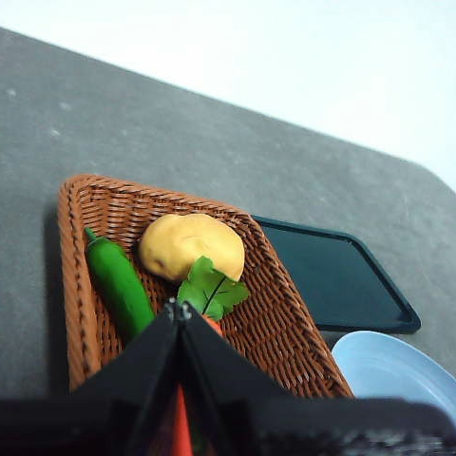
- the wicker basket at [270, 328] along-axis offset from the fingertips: 7.5 inches.
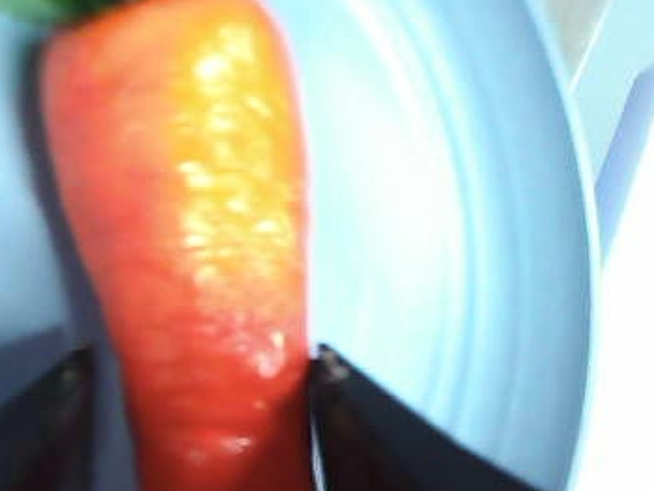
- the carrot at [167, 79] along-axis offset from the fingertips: 0.3 inches.
